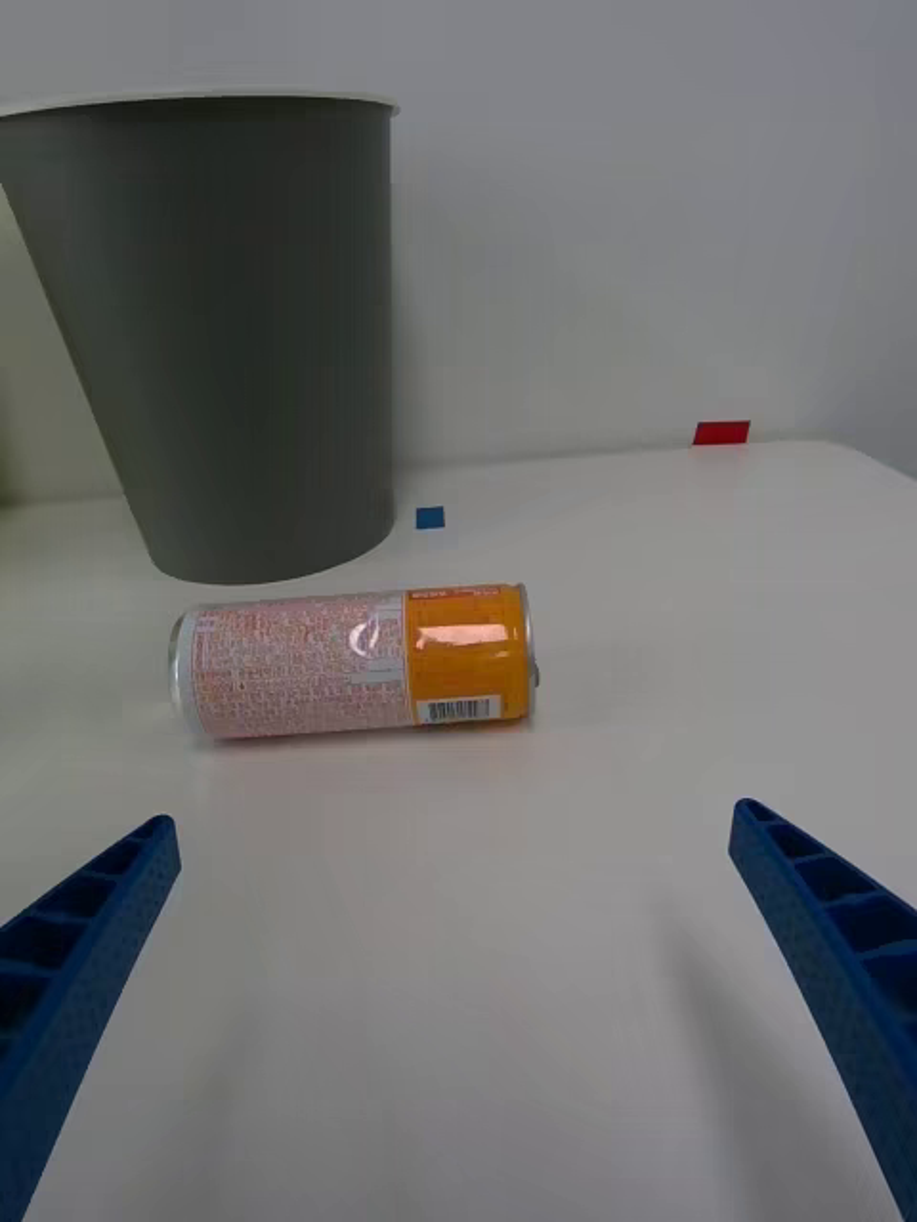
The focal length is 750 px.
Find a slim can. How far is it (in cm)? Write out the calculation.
Pixel: (358, 661)
Edge pixels: (173, 675), (533, 651)
Size in pixels = √((533 − 173)² + (675 − 651)²) = 361 px
Actual size ≈ 13.1 cm
Distance = focal length × actual size / size in pixels = 750 × 13.1 / 361 = 27.2 cm
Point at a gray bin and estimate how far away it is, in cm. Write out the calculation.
Pixel: (220, 325)
Edge pixels: (196, 98), (198, 581)
Size in pixels = √((198 − 196)² + (581 − 98)²) = 483 px
Actual size ≈ 23.3 cm
Distance = focal length × actual size / size in pixels = 750 × 23.3 / 483 = 36.2 cm
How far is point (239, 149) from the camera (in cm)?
30.9
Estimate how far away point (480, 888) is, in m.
0.23
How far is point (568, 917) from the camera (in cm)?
21.6
